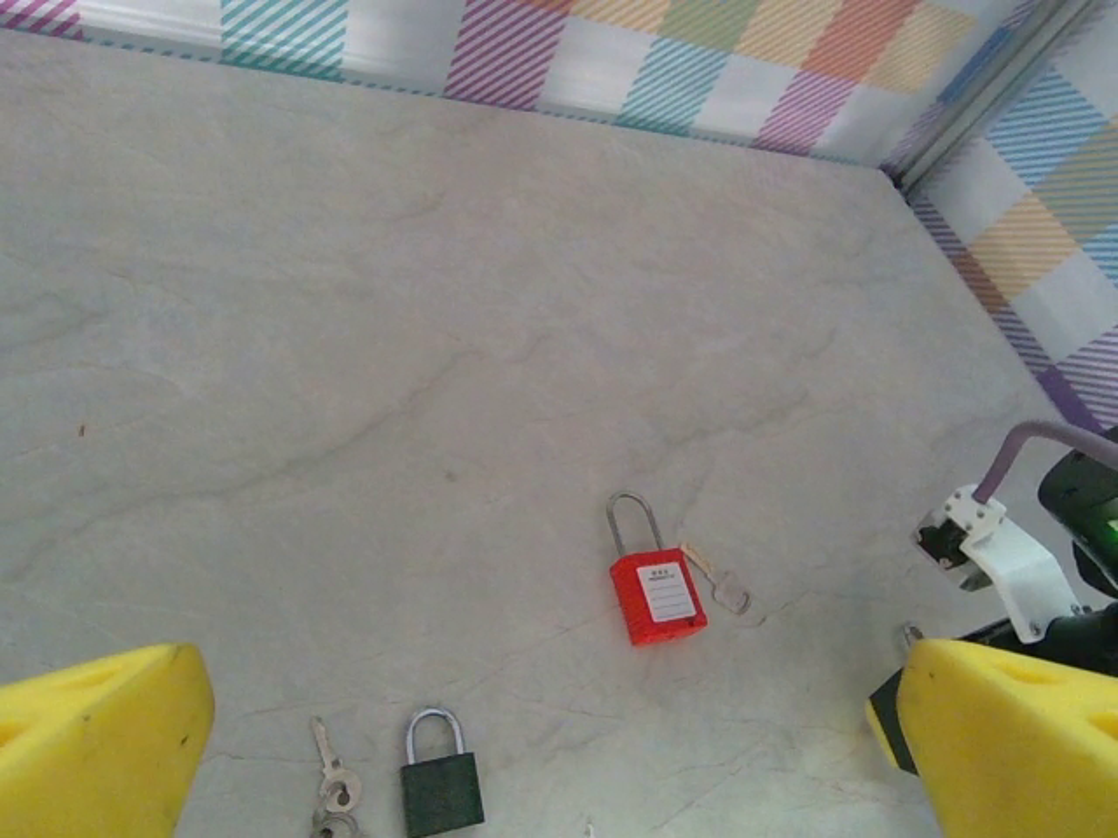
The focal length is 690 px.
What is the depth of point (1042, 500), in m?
0.285
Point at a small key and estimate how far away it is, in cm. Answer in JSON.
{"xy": [339, 789], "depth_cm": 28.0}
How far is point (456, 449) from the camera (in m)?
0.393
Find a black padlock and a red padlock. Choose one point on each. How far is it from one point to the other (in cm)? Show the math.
Black padlock: at (441, 786), depth ≈ 28.6 cm
Red padlock: at (657, 597), depth ≈ 36.2 cm
Offset in the image plane ≈ 11.9 cm
Depth offset = 36.2 - 28.6 = 7.6 cm
Straight-line distance = √(offset in the image plane² + depth offset²) = √(11.9² + 7.6²) = 14.1 cm
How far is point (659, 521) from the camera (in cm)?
41.6
